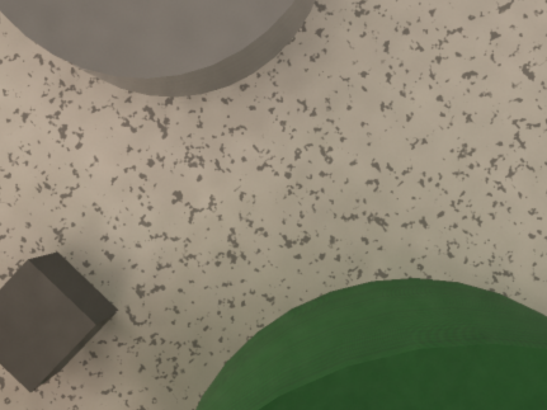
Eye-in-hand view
How much further away from here is point x=330, y=39 than point x=425, y=310, in cm? Answer: Depth difference is 2.8 centimetres.
Estimate, in the real 3D scene, the distance from point x=425, y=310 to the block at x=41, y=319. I need it in cm. Answer: It's about 7.3 centimetres.
Estimate depth: the block at x=41, y=319. I need it in cm. Answer: I'd say 10.4 centimetres.
How far away from the viewer does point x=125, y=281 sit, in cm? Answer: Depth: 11.5 centimetres.
